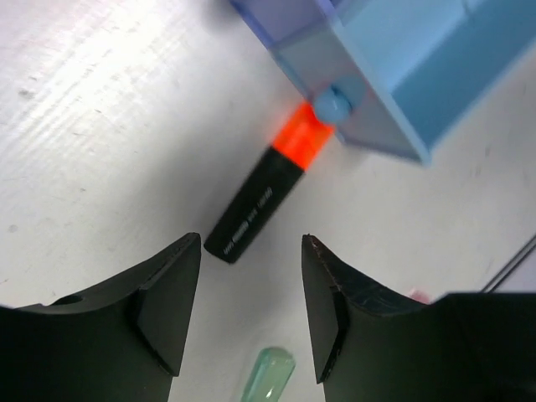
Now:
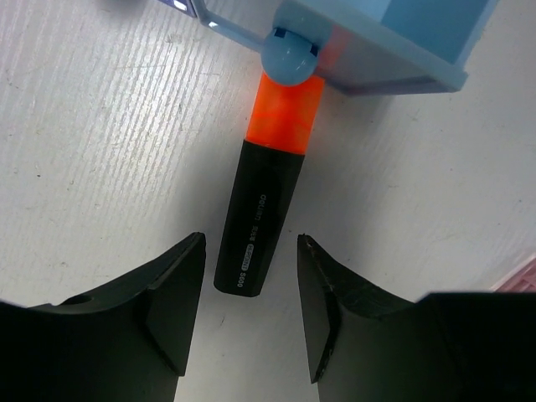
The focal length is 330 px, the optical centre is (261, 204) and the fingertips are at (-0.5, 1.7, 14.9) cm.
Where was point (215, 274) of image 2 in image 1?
[208, 237]
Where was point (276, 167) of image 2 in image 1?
[287, 174]
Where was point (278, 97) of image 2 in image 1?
[306, 126]
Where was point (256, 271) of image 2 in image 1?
[241, 245]
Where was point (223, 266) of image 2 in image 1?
[217, 233]
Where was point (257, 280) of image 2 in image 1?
[238, 252]
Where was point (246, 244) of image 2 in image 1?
[243, 221]
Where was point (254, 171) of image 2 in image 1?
[271, 171]
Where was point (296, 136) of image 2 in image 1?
[306, 157]
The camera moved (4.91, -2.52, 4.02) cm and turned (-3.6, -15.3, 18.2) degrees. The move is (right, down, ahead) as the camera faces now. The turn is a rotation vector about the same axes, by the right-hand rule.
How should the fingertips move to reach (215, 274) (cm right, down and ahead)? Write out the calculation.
In image 1: (208, 237)
Lens distortion: small
Corrected for the turn = (208, 237) rotated by (3.6, 15.3, -18.2) degrees = (305, 217)
Disparity in x = 305 − 215 = 90 px
Pixels from centre = 305 − 261 = 44 px
Depth = (focal length × move right − pixels from centre × move ahead) ÷ disparity = (330 × 4.91 − 44 × 4.02) ÷ 90 = (1620.3 − 176.88) ÷ 90 = 1443.42 ÷ 90 = 16.0 cm
Right of the camera = (x − centre x) × depth ÷ focal length = (215 − 261) × 16.0 ÷ 330 = -2.2 cm
Down from the camera = (y − centre y) × depth ÷ focal length = (274 − 204) × 16.0 ÷ 330 = 3.4 cm
Offset = (right, down, depth) − fingertips = (-2.2, 3.4, 16.0) − (-0.5, 1.7, 14.9) = (-1.7, 1.7, 1.1) cm
Between the fingers? no
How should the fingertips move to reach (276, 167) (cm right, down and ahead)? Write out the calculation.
In image 1: (287, 174)
Lens distortion: small
Corrected for the turn = (287, 174) rotated by (3.6, 15.3, -18.2) degrees = (364, 129)
Disparity in x = 364 − 276 = 88 px
Pixels from centre = 364 − 261 = 103 px
Depth = (focal length × move right − pixels from centre × move ahead) ÷ disparity = (330 × 4.91 − 103 × 4.02) ÷ 88 = (1620.3 − 414.06) ÷ 88 = 1206.24 ÷ 88 = 13.7 cm
Right of the camera = (x − centre x) × depth ÷ focal length = (276 − 261) × 13.7 ÷ 330 = 0.6 cm
Down from the camera = (y − centre y) × depth ÷ focal length = (167 − 204) × 13.7 ÷ 330 = -1.5 cm
Offset = (right, down, depth) − fingertips = (0.6, -1.5, 13.7) − (-0.5, 1.7, 14.9) = (1.1, -3.2, -1.2) cm
Between the fingers? no
